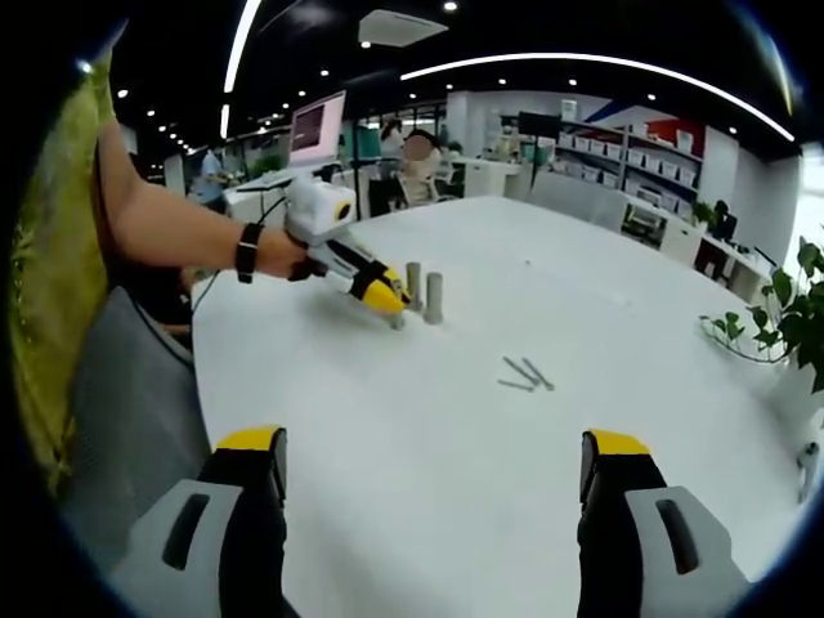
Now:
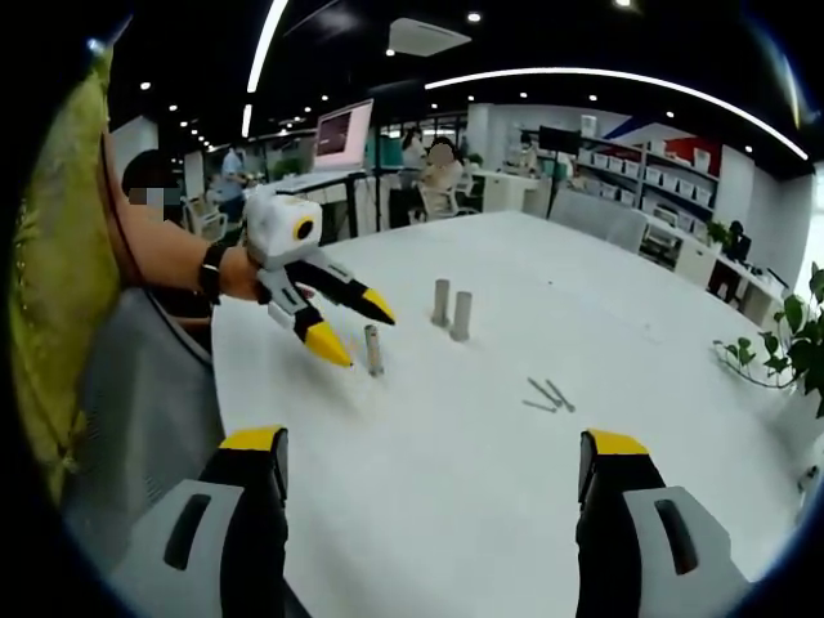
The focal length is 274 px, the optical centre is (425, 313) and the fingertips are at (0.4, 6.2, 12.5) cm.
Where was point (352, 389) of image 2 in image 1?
[330, 377]
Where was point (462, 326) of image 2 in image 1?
[435, 308]
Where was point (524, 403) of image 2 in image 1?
[500, 383]
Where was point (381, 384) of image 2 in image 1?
[358, 370]
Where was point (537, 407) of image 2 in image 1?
[513, 387]
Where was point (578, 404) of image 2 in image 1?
[557, 382]
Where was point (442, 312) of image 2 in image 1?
[415, 295]
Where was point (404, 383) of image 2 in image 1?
[381, 367]
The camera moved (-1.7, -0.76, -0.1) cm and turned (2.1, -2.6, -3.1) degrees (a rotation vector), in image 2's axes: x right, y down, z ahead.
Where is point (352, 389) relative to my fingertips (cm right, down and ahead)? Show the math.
Same point in image 1: (330, 377)
Lens distortion: too large to triangulate
Depth by eye: about 27.9 cm
Right of the camera: about -7.8 cm
Down from the camera: about 8.1 cm
Offset = (right, down, depth) - fingertips = (-7.8, 8.1, 27.9) - (0.4, 6.2, 12.5) = (-8.2, 1.9, 15.4) cm
Is that point where the fingertips would close? no
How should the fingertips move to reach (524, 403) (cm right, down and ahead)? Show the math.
Same point in image 1: (500, 383)
Lens distortion: too large to triangulate
Depth by eye: about 26.5 cm
Right of the camera: about 10.5 cm
Down from the camera: about 9.5 cm
Offset = (right, down, depth) - fingertips = (10.5, 9.5, 26.5) - (0.4, 6.2, 12.5) = (10.1, 3.3, 14.0) cm
Is that point where the fingertips would close? no
